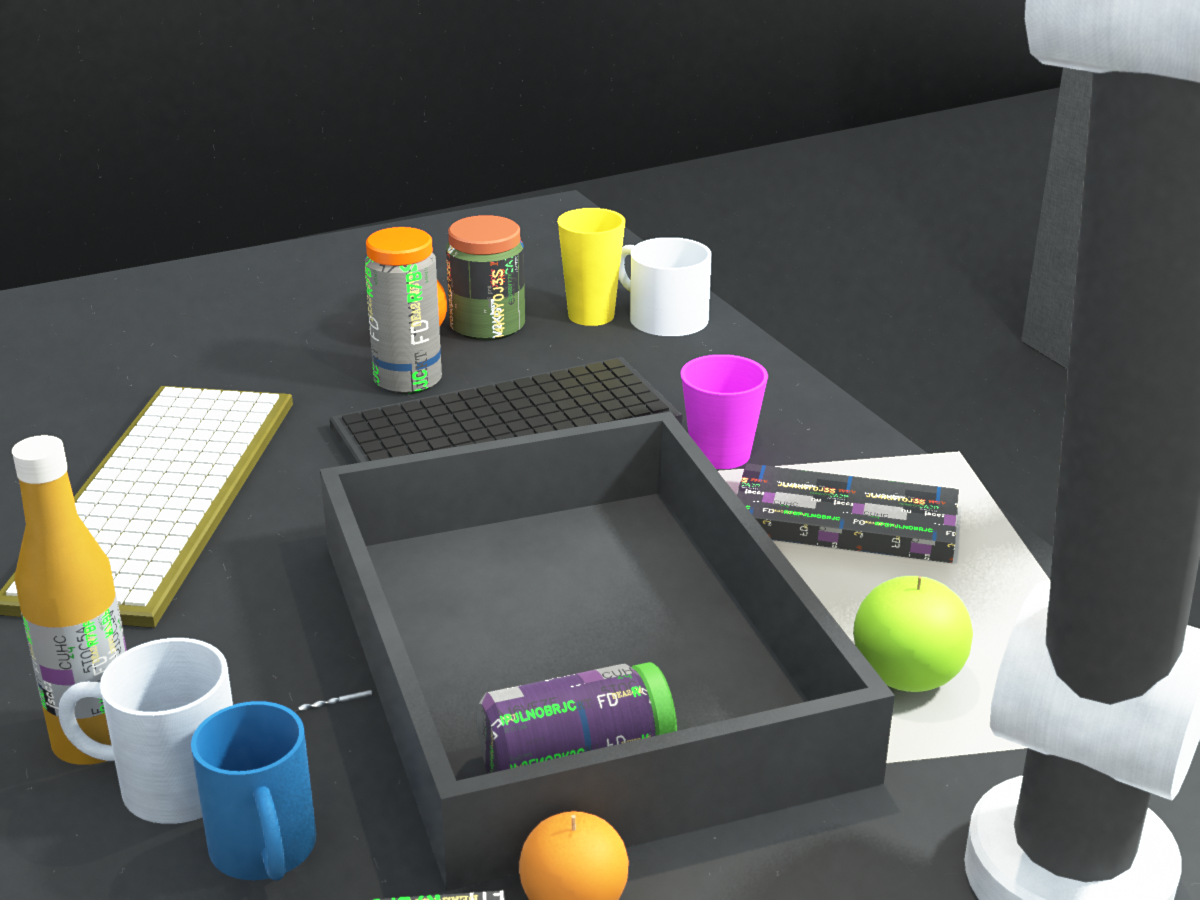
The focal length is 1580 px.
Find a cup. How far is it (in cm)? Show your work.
Location: (723, 413)
Endpoints: (724, 355), (724, 468)
Size in pixels = 468 - 355 = 113 px
Physical size ≈ 10.4 cm
Depth = focal length × physical size / size in pixels = 1580 × 10.4 / 113 = 145.4 cm
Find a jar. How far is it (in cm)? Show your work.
Location: (485, 277)
Endpoints: (484, 215), (487, 339)
Size in pixels = √((487 - 484)² + (339 - 215)²) = 124 px
Physical size ≈ 12.7 cm
Depth = focal length × physical size / size in pixels = 1580 × 12.7 / 124 = 161.8 cm
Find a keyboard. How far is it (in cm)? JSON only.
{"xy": [169, 490], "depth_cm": 134.1}
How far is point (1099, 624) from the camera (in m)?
0.818
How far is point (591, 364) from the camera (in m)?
1.546
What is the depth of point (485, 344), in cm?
162.2
